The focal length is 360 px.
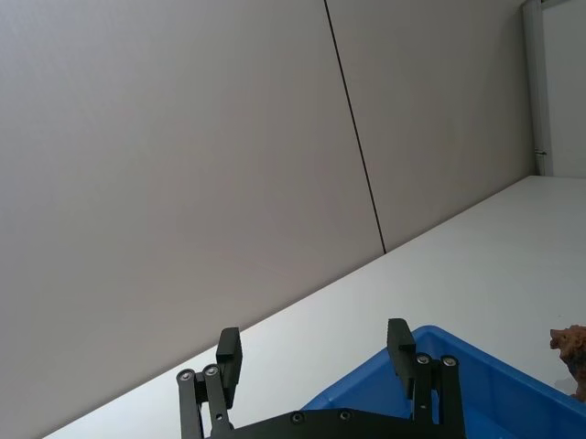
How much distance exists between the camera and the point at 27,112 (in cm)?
39.9

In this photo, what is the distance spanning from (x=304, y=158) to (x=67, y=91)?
0.317 meters

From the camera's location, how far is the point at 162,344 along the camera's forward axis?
1.615ft

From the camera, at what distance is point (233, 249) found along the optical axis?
52.5 centimetres

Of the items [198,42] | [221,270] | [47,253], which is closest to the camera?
[47,253]

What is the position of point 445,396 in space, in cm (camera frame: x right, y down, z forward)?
(5.7, 7.0, 13.6)

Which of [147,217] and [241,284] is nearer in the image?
[147,217]

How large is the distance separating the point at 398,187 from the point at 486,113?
0.250 meters

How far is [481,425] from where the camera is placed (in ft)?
1.007

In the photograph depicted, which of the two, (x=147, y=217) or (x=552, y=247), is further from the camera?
(x=552, y=247)

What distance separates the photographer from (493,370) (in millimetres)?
282

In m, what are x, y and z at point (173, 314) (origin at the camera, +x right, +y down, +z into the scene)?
(-0.166, 0.138, 0.494)

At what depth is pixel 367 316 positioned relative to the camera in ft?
1.623

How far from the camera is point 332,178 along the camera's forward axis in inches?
22.88

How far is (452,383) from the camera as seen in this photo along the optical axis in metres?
0.141

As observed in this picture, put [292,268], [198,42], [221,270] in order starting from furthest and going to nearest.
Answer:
[292,268] → [221,270] → [198,42]

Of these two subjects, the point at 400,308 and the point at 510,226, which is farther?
the point at 510,226

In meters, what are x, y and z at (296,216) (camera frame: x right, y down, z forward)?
(0.003, 0.004, 0.564)

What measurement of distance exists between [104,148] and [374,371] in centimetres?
39.1

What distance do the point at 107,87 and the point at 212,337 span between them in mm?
362

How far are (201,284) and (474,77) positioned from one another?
61.3 cm

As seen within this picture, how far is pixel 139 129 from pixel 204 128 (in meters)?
0.081

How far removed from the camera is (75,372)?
1.469 feet
